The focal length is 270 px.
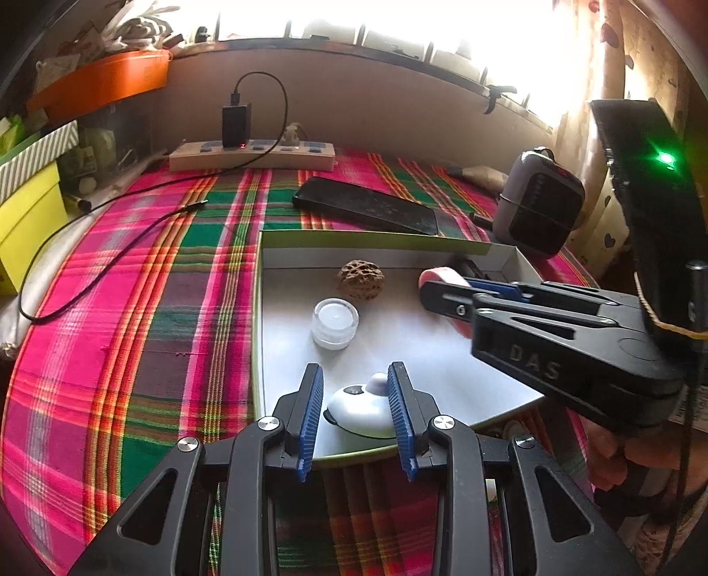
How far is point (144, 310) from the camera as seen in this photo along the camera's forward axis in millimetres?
152

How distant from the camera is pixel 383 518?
4.01 inches

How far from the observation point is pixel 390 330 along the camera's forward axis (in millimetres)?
182

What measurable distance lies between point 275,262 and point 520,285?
0.551 ft

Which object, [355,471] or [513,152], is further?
[513,152]

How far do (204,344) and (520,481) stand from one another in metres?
0.168

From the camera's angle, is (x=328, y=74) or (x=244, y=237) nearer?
(x=244, y=237)

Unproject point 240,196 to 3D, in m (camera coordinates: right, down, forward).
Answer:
(-0.128, -0.119, 0.274)

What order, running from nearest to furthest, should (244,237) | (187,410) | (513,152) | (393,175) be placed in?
(187,410) < (244,237) < (393,175) < (513,152)

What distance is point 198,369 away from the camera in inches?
5.37

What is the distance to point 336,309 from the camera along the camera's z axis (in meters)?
0.161

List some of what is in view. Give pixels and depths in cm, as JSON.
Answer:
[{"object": "white rounded gadget", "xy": [363, 407], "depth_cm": 11.2}]

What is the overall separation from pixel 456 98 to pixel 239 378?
61.1 cm

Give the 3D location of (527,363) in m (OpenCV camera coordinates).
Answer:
(0.057, 0.020, 0.074)

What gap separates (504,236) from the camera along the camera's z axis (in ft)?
1.002

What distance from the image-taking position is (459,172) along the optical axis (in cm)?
48.3

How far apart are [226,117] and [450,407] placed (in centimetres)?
42.7

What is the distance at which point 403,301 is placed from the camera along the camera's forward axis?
0.203 m
